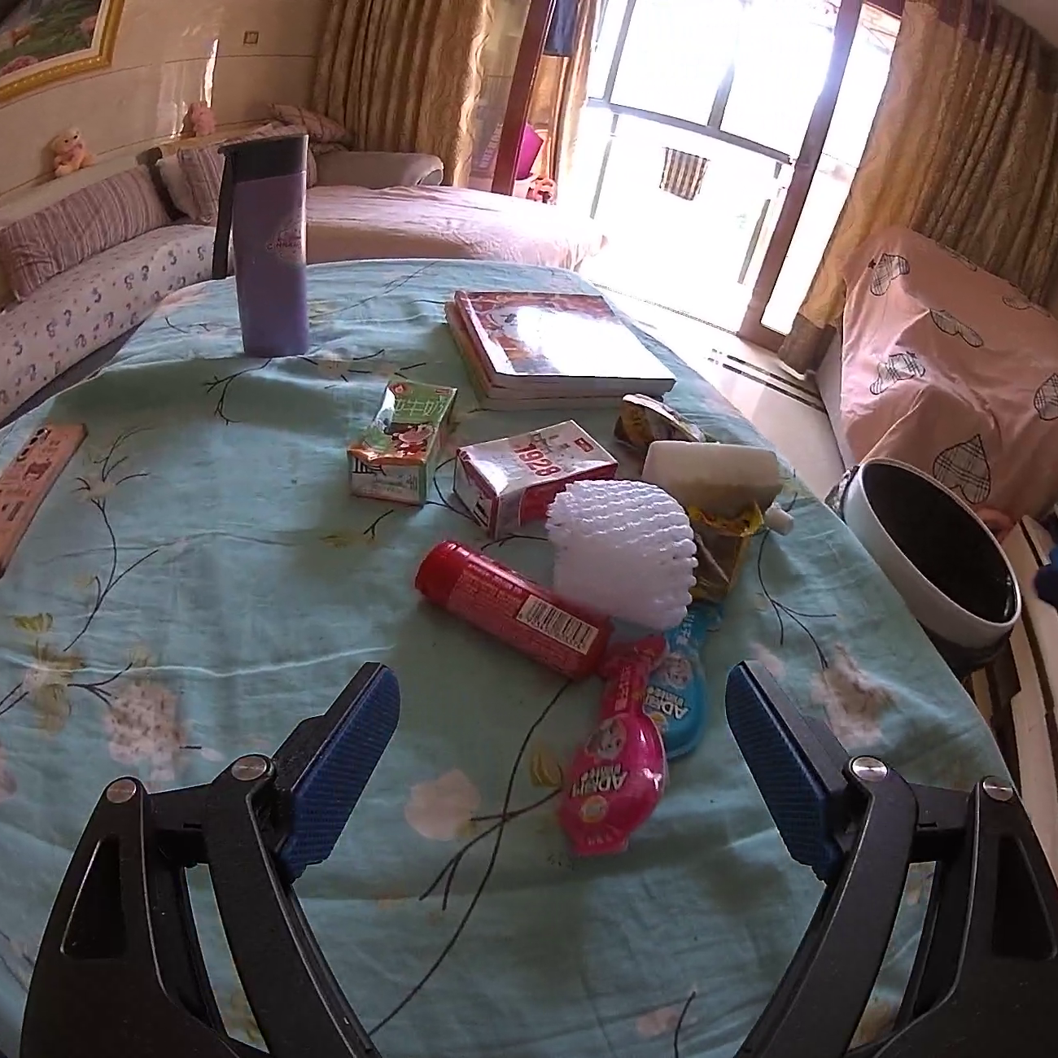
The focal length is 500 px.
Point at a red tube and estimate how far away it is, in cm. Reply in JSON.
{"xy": [513, 607], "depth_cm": 21.4}
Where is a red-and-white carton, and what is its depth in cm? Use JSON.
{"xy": [530, 473], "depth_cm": 27.6}
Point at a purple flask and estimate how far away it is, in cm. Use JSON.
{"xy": [269, 245], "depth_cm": 28.7}
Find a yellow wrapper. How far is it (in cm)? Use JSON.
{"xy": [725, 530], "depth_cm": 24.6}
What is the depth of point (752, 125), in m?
2.374
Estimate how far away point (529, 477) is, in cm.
27.2
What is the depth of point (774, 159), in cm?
244.8
